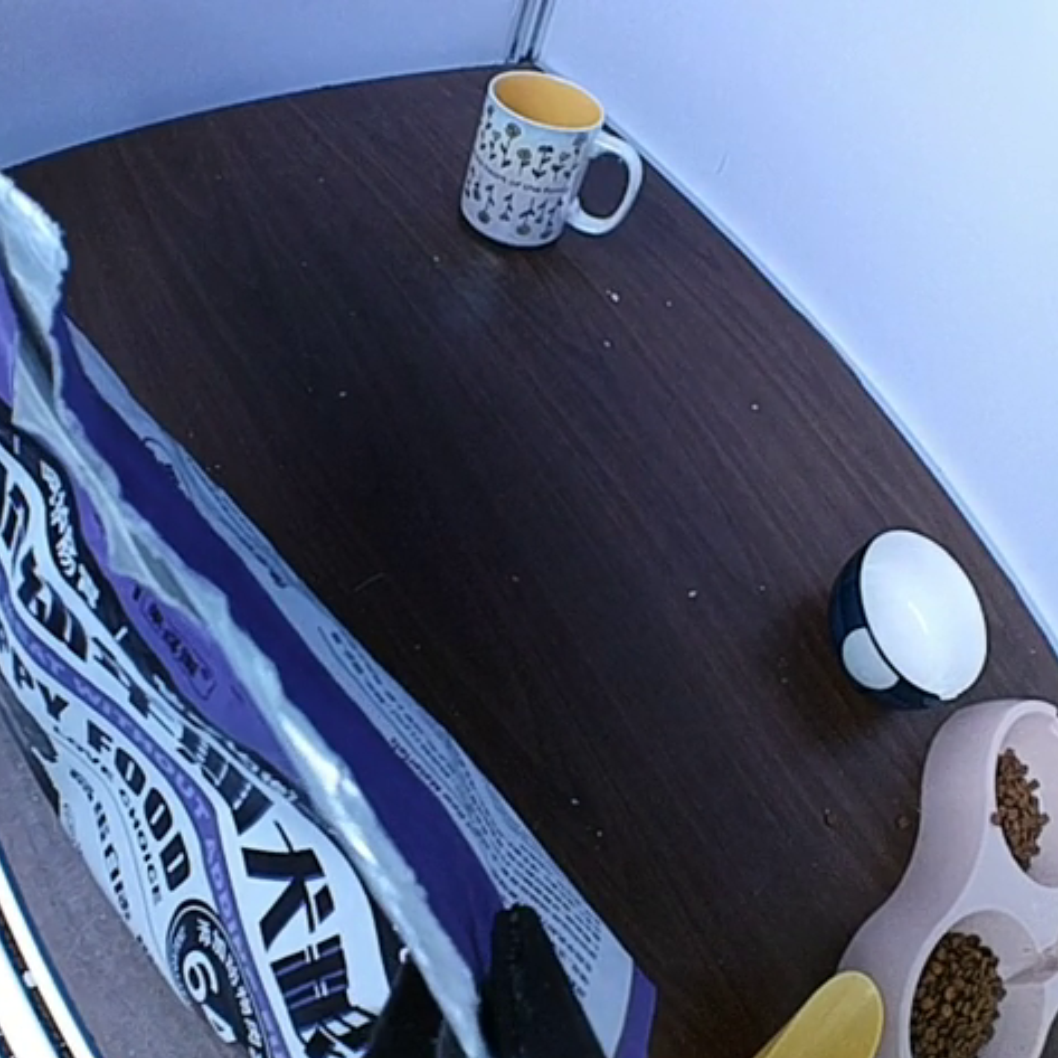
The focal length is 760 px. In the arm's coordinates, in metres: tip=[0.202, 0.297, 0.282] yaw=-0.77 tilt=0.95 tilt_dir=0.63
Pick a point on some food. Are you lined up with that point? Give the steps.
Food: pixel (960, 994)
Going straight down, the gripper lands at: (359, 925)
Gap right in the image: about 0.334 m
Gap up in the image: about -0.079 m
Image right, in the arm's axes = (cos(yaw), sin(yaw)) = (cos(-0.77), sin(-0.77)) = (0.718, -0.696)
Image up, in the arm's axes = (-sin(yaw), cos(yaw)) = (0.696, 0.718)
Move = gap right * image right + gap up * image up = 0.334 * (0.718, -0.696) + (-0.079) * (0.696, 0.718) = (0.185, -0.289) m
Target = tip + move = (0.202, 0.297) + (0.185, -0.289) = (0.387, 0.008) m
Distance to move = sqrt(0.185^2 + (-0.289)^2) = 0.343 m
Lined up (within 0.02 m)? 0.343 >= 0.02, so no
